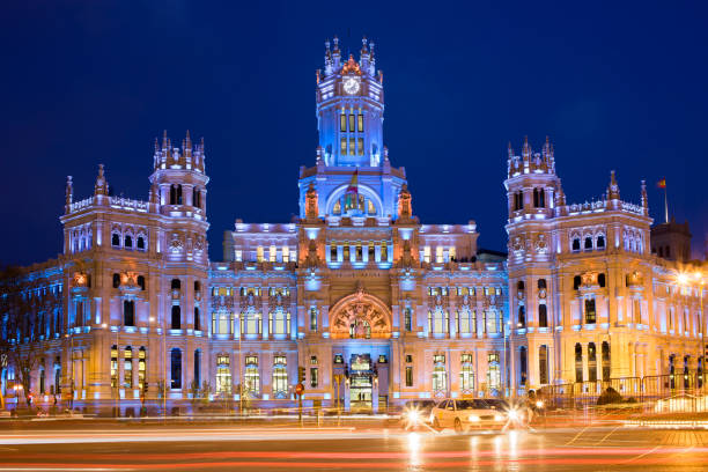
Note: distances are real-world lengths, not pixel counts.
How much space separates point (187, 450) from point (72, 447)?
21.7 ft

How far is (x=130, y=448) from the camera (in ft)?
146

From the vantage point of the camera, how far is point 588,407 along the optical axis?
2945 inches

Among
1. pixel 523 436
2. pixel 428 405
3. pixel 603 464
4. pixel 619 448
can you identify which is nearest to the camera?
pixel 603 464

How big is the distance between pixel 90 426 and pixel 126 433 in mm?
16193

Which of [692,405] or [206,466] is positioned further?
[692,405]

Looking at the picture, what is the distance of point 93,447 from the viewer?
45812 mm

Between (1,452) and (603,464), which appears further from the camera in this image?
(1,452)

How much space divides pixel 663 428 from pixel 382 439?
1414 cm

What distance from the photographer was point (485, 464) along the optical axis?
35.2 m

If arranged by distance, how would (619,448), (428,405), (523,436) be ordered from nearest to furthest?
(619,448) → (523,436) → (428,405)

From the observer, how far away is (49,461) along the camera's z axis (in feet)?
123

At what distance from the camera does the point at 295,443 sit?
157 feet

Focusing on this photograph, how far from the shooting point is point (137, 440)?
51281 millimetres

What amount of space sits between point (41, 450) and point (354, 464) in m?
15.1

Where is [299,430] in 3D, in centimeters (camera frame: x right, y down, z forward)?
(-315, 1118, 5944)

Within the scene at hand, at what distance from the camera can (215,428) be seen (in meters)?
63.2

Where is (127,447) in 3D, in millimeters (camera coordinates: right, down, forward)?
(-9941, 9280, 45531)

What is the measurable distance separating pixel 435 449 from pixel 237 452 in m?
8.25

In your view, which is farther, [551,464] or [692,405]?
[692,405]

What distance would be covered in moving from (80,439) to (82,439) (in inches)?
4.5

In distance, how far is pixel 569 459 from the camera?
35812 millimetres

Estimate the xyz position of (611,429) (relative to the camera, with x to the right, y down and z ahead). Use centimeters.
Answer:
(1340, 1008, 5391)
